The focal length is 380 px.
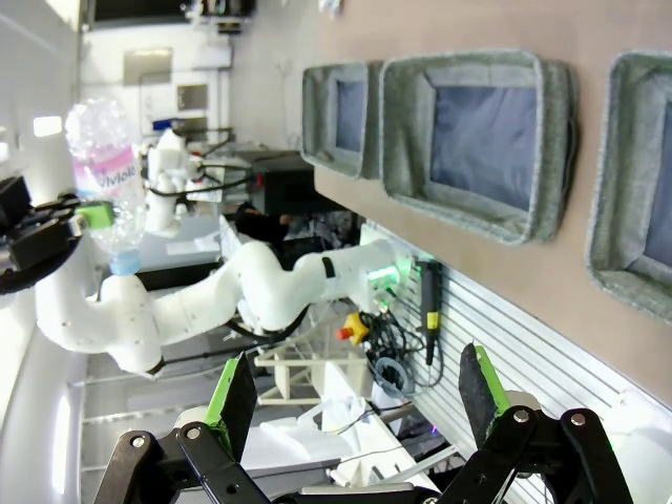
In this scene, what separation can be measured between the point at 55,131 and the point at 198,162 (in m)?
3.182

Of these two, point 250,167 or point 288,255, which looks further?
point 288,255

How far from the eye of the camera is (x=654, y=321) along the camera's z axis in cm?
30.4

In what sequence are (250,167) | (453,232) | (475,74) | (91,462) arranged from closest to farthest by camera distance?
(475,74)
(453,232)
(250,167)
(91,462)

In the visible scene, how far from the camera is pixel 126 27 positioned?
15.473 feet

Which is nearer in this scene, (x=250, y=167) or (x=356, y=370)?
(x=250, y=167)

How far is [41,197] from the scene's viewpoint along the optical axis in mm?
3146

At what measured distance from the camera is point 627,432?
42.8cm

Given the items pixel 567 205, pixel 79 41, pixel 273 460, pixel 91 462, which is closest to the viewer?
pixel 567 205

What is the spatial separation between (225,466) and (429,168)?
1.919 ft

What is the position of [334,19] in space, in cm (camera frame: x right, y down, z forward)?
(0.3, -58.2, 80.7)

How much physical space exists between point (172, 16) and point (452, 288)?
21.082 ft

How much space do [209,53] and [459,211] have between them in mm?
6268

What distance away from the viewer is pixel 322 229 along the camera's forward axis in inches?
112.84

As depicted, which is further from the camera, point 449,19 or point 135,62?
point 135,62

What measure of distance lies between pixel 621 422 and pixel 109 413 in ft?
12.175

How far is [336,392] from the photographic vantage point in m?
1.170

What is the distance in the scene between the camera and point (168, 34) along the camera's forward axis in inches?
198.01

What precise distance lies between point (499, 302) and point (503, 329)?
2.06 inches

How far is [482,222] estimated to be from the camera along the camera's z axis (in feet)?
1.488

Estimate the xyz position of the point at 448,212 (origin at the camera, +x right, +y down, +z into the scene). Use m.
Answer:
(0.155, -0.065, 0.501)

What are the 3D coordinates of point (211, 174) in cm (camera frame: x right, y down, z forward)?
(-72.1, -51.1, 218.6)

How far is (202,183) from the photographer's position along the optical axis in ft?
7.015
